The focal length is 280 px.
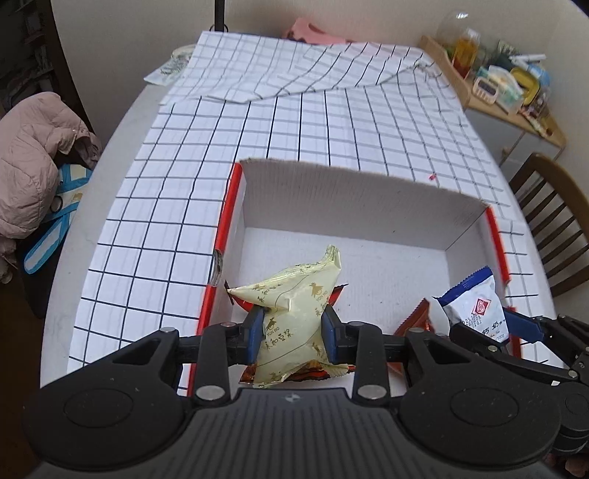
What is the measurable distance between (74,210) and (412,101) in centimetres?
97.1

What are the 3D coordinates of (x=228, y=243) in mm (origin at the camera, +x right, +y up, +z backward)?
(-50, 2, -214)

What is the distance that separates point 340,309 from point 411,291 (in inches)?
3.76

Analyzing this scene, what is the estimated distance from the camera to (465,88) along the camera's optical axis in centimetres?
52.6

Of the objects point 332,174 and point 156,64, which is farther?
point 156,64

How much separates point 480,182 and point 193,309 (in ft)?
1.725

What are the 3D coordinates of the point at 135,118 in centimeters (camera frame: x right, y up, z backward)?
(-30.3, 24.8, -43.2)

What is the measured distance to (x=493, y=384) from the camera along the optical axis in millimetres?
52

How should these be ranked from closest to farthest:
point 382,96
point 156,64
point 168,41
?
point 382,96 → point 168,41 → point 156,64

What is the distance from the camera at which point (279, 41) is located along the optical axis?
1.849 ft

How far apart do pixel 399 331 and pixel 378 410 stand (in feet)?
0.728

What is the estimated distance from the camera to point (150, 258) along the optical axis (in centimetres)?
30.3

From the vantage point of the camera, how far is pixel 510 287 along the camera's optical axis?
326 mm

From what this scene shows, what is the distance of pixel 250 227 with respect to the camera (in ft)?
1.089

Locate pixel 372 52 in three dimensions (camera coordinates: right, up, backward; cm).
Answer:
(21.5, 51.5, -57.8)

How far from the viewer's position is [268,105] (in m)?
0.463

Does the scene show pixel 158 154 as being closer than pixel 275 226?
No

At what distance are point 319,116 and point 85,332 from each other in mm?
497

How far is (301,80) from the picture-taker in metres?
0.511

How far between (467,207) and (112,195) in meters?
0.471

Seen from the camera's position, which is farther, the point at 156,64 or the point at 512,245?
the point at 156,64

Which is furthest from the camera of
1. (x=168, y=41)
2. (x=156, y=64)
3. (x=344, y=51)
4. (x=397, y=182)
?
(x=156, y=64)

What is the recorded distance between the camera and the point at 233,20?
2.043ft
